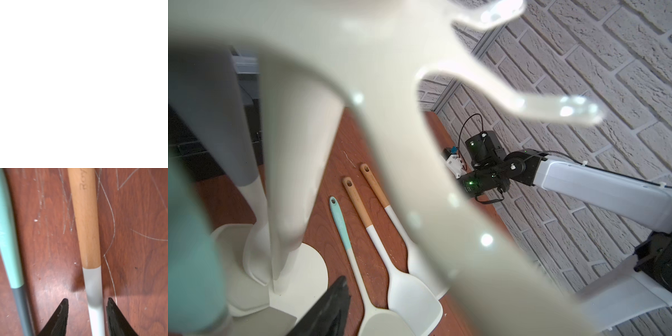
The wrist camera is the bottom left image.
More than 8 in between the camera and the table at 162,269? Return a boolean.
False
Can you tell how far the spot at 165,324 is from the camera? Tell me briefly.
The spot at 165,324 sits about 4.0 in away.
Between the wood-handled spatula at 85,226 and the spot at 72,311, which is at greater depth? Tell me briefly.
The spot at 72,311 is further away.
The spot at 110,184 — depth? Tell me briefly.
It's 3.0 in away.
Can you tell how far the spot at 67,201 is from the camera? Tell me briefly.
Around 3.3 in.
